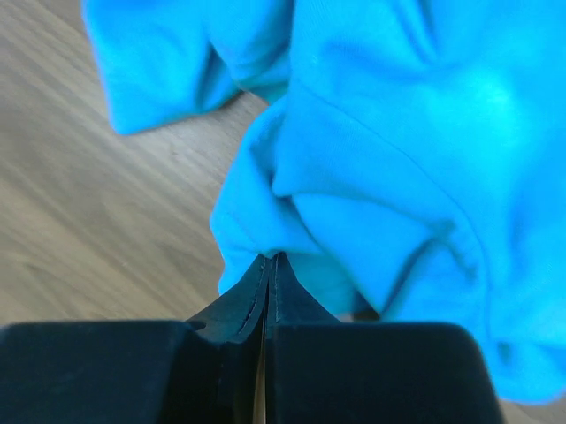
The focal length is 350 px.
Which of the spot at [34, 272] or the spot at [497, 328] is the shorter distance from the camera? That's the spot at [497, 328].
How far are the spot at [390, 315] and the spot at [209, 108] from each other? I get 11.7 cm.
How far is the spot at [378, 359] from me, looking through this camera? 3.2 cm or so.
